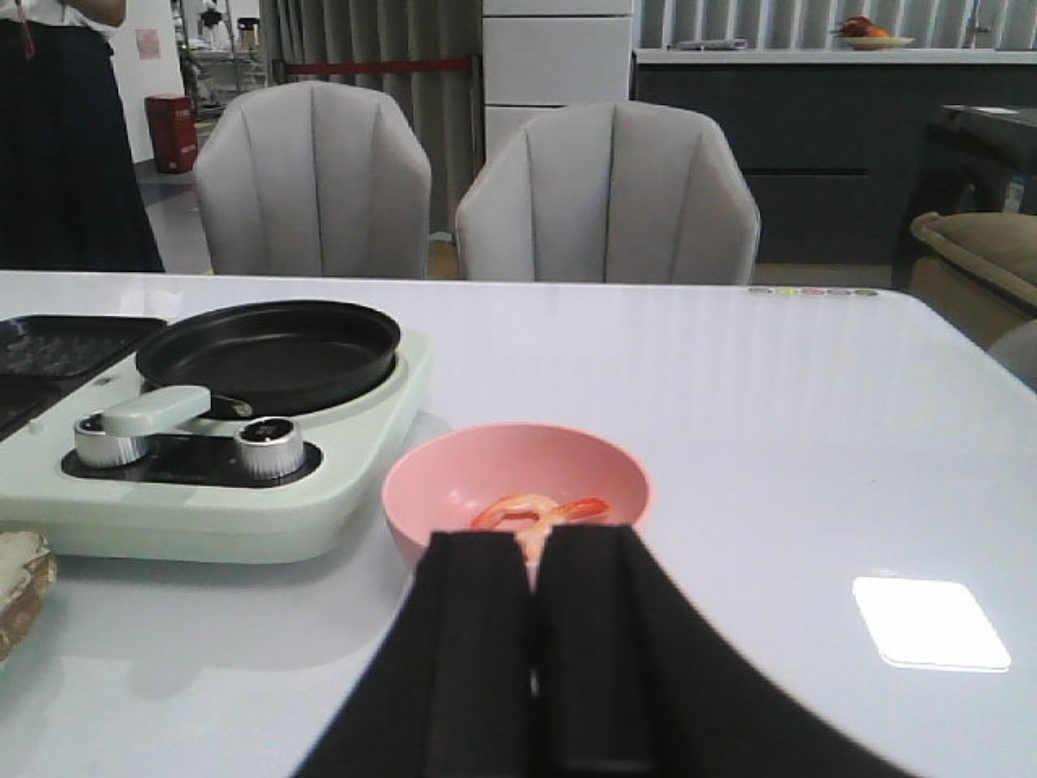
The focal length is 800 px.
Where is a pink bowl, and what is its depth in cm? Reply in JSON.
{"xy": [470, 459], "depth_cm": 44.3}
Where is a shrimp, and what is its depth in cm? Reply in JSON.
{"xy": [540, 508], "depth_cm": 44.0}
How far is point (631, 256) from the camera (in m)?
1.338
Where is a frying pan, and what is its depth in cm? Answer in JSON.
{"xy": [268, 347], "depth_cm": 57.2}
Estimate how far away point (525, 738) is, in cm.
7.6
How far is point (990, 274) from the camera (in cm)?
137.3
